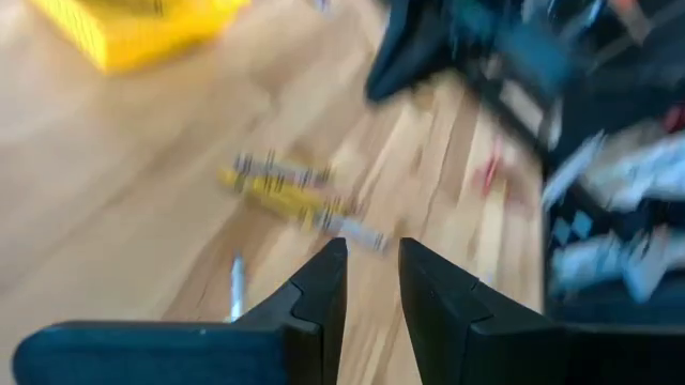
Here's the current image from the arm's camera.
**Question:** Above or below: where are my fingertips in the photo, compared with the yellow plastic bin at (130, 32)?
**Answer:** The fingertips appear below the yellow plastic bin at (130, 32) in the photo.

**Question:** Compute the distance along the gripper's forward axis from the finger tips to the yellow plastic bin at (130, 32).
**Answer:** 16.8 centimetres.

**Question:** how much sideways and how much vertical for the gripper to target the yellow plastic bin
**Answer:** About 16.1 centimetres left and 8.1 centimetres up.

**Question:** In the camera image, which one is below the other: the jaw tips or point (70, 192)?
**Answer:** The jaw tips appear below point (70, 192) in the camera image.

